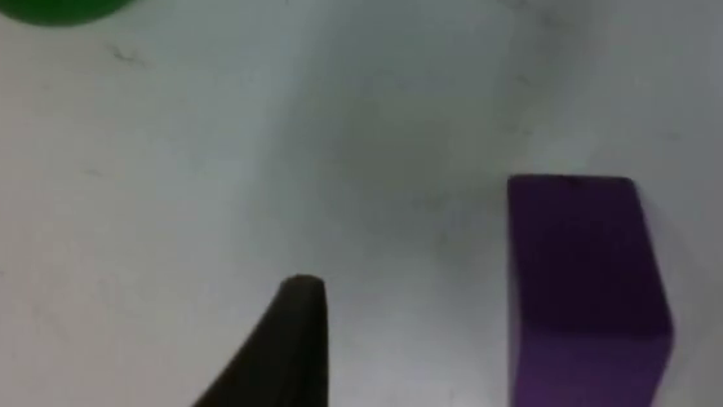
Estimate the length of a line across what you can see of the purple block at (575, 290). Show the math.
Real size ≈ 2.9 cm
Edge pixels: (517, 292), (663, 289)
Size in pixels = √((663 - 517)² + (292 - 289)²) = 146 px
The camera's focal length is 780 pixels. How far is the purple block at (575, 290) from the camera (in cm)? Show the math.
Distance = focal length · real size / size in pixels = 780 · 2.9 / 146 = 15.5 cm
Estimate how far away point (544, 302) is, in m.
0.158
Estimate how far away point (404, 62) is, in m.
0.191
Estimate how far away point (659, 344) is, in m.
0.150
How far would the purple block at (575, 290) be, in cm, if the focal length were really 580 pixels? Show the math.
Distance = focal length · real size / size in pixels = 580 · 2.9 / 146 = 11.5 cm
